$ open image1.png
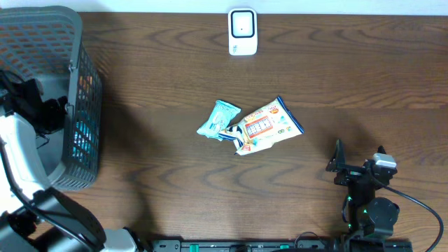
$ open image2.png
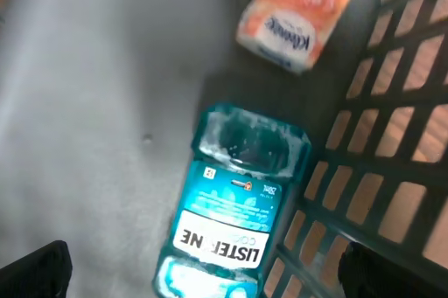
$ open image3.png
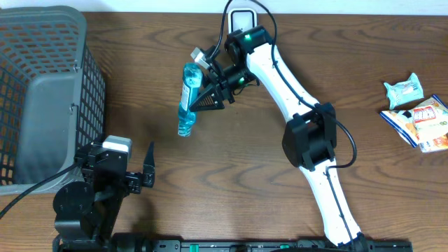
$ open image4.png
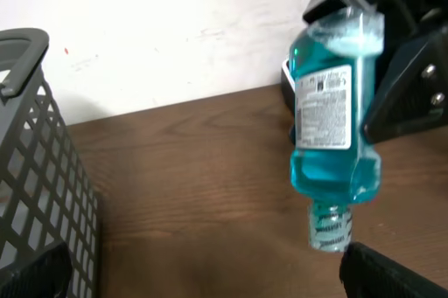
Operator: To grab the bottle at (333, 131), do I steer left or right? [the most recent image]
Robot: right
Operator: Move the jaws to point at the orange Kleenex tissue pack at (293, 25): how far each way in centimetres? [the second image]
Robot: right by 6.0, up by 6.8
